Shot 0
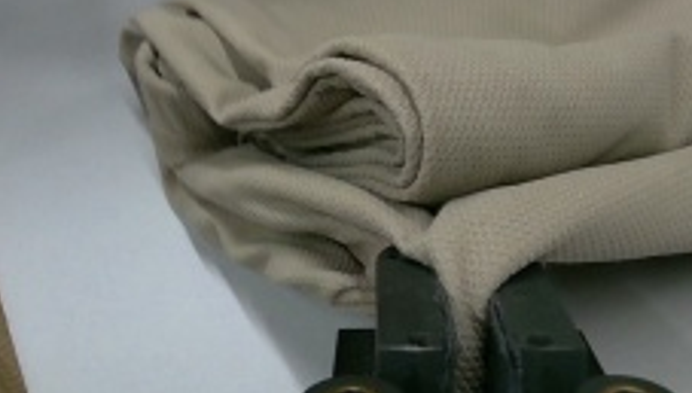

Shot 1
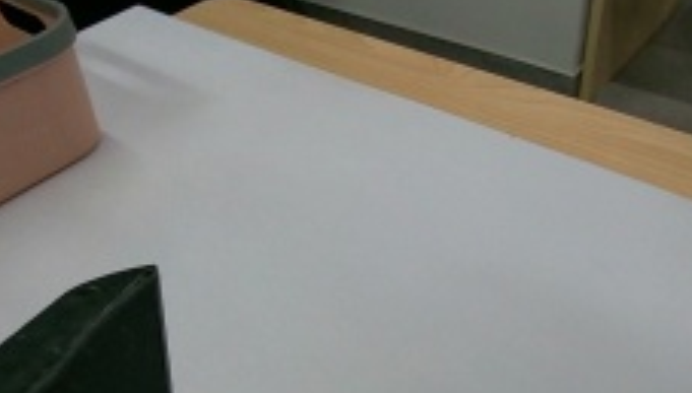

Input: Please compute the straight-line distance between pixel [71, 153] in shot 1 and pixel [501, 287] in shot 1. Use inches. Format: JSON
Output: {"result_in": 11.5}
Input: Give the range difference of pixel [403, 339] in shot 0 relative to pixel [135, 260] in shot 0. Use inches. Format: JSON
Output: {"result_in": -4.0}
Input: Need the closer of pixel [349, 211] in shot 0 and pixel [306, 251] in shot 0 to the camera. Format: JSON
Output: {"result": "pixel [349, 211] in shot 0"}
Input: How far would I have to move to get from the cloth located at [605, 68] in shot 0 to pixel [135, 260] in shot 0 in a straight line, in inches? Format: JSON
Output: {"result_in": 5.0}
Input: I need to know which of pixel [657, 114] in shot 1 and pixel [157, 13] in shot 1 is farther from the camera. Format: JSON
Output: {"result": "pixel [657, 114] in shot 1"}
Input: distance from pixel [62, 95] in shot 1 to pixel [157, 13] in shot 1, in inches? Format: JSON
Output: {"result_in": 9.2}
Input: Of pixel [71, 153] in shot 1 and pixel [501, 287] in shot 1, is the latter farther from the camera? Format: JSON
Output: {"result": false}
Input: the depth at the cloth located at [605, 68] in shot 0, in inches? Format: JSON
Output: {"result_in": 4.1}
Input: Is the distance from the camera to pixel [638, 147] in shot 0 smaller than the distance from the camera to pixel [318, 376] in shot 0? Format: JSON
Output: {"result": true}
